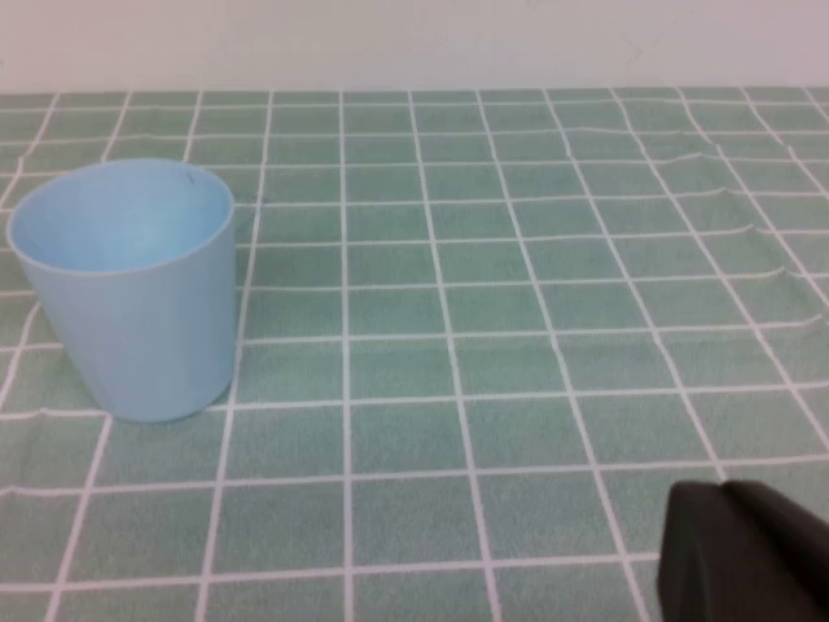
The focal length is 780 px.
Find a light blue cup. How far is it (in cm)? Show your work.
Pixel: (122, 245)
Edge pixels: (118, 163), (124, 418)
Apparent size = √((124 - 118)² + (418 - 163)²) = 255 px
Physical size ≈ 10.2 cm
Distance = focal length × physical size / apparent size = 780 × 10.2 / 255 = 31.2 cm
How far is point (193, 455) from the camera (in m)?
0.311
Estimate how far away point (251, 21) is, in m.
0.530
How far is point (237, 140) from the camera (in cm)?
50.8
